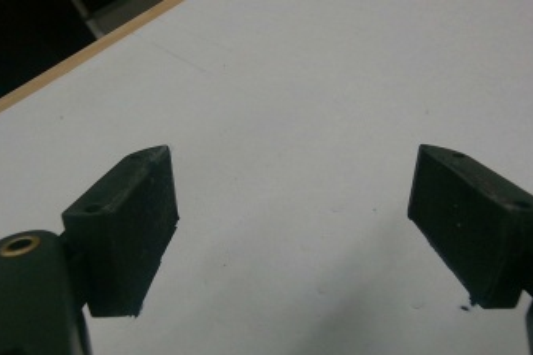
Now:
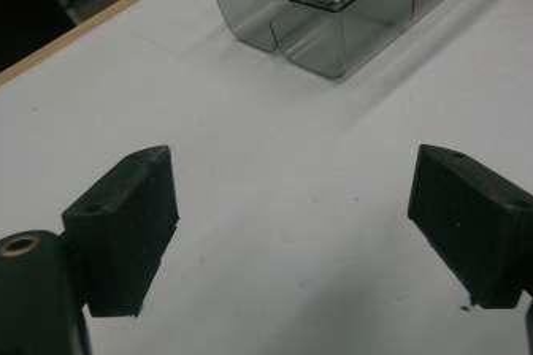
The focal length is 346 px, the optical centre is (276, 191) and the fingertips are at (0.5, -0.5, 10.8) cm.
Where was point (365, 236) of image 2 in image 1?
[384, 246]
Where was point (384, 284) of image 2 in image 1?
[402, 292]
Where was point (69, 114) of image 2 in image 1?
[94, 123]
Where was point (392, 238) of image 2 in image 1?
[410, 248]
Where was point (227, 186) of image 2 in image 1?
[246, 194]
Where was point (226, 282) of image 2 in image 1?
[245, 287]
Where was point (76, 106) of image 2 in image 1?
[101, 116]
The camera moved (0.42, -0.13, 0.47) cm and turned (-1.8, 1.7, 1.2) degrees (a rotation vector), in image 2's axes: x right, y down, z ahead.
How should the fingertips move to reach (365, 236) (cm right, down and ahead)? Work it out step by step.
In image 1: (384, 246)
Lens distortion: small
With the camera's turn undone = (384, 246) rotated by (1.8, -1.7, -1.2) degrees = (373, 232)
Parallax in x = 373 − 365 = 8 px, too small to triangulate
Depth by eye ≈ 14.2 cm
Right of the camera = (x − centre x) × depth / focal length = (365 − 276) × 14.2 / 346 = 3.7 cm
Down from the camera = (y − centre y) × depth / focal length = (236 − 191) × 14.2 / 346 = 1.8 cm
Offset = (right, down, depth) − fingertips = (3.7, 1.8, 14.2) − (0.5, -0.5, 10.8) = (3.2, 2.3, 3.4) cm
Between the fingers? no
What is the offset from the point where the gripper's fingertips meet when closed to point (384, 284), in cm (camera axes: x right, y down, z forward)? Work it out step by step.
In image 1: (402, 292)
Lens distortion: small
With the camera's turn undone = (402, 292) rotated by (1.8, -1.7, -1.2) degrees = (391, 277)
Parallax in x = 391 − 384 = 7 px, too small to triangulate
Depth by eye ≈ 12.9 cm
Right of the camera = (x − centre x) × depth / focal length = (384 − 276) × 12.9 / 346 = 4.0 cm
Down from the camera = (y − centre y) × depth / focal length = (284 − 191) × 12.9 / 346 = 3.5 cm
Offset = (right, down, depth) − fingertips = (4.0, 3.5, 12.9) − (0.5, -0.5, 10.8) = (3.5, 4.0, 2.1) cm
Between the fingers? no
